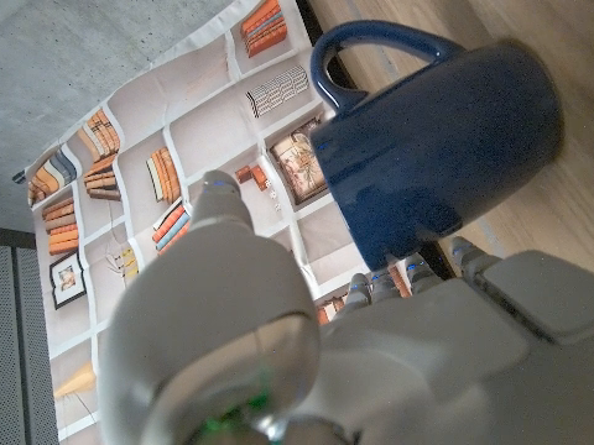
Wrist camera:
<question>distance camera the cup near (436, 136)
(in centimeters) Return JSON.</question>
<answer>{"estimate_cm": 10.7}</answer>
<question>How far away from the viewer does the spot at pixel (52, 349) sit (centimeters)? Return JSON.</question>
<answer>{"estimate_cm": 68.8}</answer>
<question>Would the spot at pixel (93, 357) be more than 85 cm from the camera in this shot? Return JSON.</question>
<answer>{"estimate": false}</answer>
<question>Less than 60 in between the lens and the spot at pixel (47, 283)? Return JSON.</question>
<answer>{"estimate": true}</answer>
